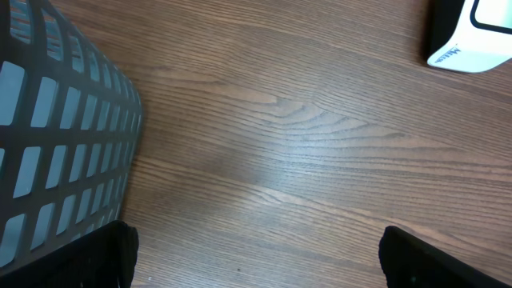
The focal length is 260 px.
[request] Looking at this frame, how far are the fingertips from the white barcode scanner at pixel <472, 32>?
[reply] Around 14.3 inches
